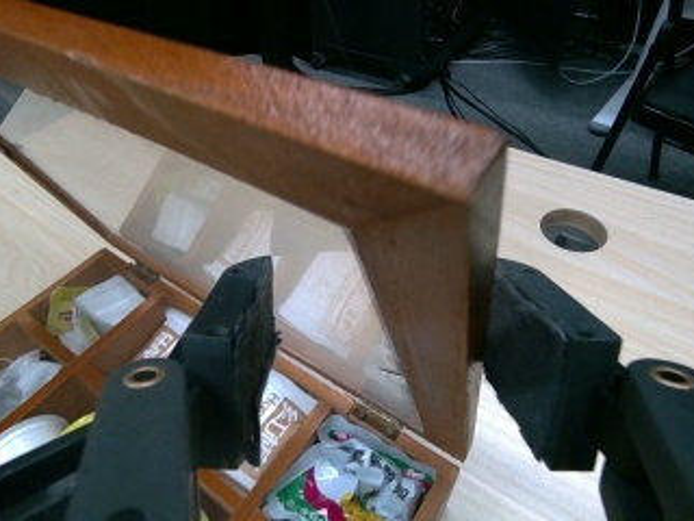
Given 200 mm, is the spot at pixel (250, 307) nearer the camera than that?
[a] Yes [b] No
[a] Yes

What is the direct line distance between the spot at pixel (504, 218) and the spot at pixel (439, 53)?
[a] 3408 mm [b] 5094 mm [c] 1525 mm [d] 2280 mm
[c] 1525 mm

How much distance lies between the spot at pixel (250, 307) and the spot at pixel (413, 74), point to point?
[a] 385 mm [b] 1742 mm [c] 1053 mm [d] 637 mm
[b] 1742 mm

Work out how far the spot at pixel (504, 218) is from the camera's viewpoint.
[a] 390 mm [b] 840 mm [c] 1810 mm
[a] 390 mm

